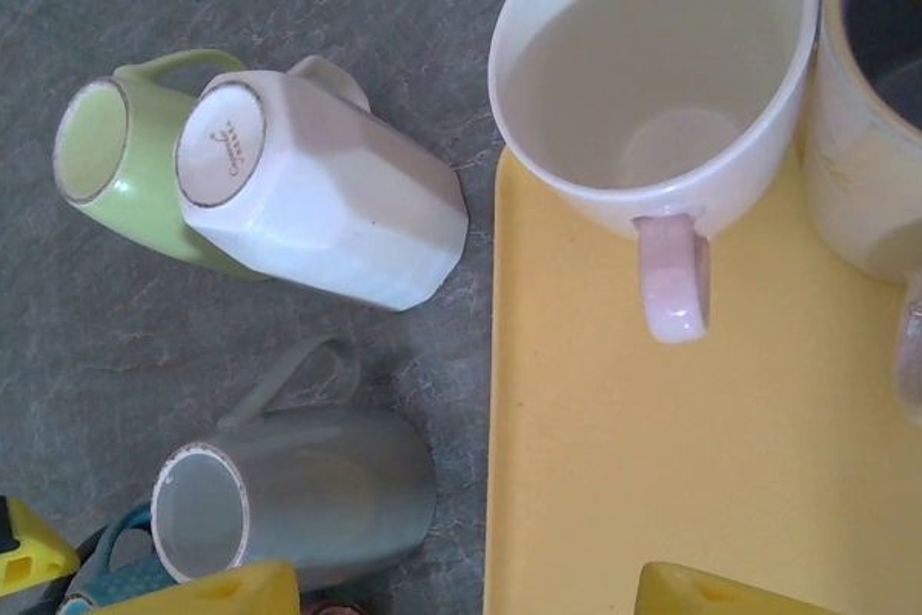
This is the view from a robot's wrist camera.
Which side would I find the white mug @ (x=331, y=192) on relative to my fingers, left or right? Left.
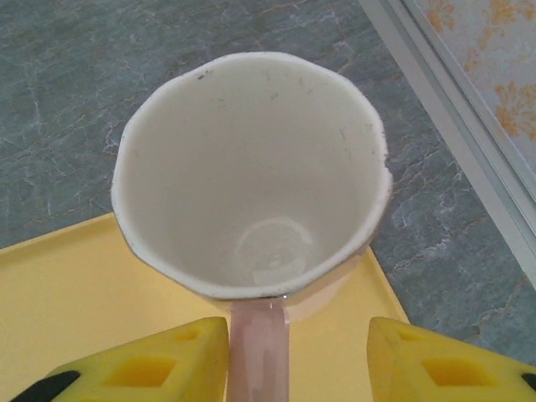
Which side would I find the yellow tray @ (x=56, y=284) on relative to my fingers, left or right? Left.
